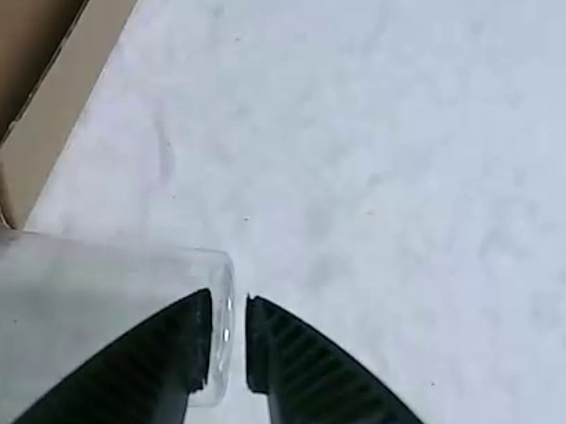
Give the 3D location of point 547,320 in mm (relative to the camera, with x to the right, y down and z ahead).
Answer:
(95, 39, 229)

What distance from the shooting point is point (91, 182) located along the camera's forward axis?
8.02 inches

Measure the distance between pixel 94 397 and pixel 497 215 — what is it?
0.610 feet

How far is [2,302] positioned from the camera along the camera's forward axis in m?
0.179

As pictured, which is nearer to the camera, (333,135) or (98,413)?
(98,413)

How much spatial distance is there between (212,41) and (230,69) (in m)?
0.014

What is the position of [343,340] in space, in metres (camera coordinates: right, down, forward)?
(0.020, 0.042, 0.203)

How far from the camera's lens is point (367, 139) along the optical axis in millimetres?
243

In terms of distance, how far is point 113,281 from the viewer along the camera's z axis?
0.191 meters

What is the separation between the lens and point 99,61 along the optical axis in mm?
214

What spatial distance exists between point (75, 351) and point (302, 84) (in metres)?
0.133

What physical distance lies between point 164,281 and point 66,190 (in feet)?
0.145

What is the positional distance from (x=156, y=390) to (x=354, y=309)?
0.377 feet

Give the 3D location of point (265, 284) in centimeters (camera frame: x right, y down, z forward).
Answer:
(-0.6, 2.4, 20.4)

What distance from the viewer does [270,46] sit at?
0.251 metres

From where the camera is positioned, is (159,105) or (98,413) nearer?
(98,413)

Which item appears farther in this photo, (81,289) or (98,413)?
(81,289)

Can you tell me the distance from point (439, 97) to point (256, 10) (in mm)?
84

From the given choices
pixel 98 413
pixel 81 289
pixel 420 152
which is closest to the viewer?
pixel 98 413

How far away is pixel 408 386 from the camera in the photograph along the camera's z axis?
202mm

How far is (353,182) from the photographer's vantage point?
23.2 centimetres

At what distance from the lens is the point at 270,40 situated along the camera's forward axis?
0.827 ft

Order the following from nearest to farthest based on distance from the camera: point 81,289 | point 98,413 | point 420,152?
point 98,413 → point 81,289 → point 420,152
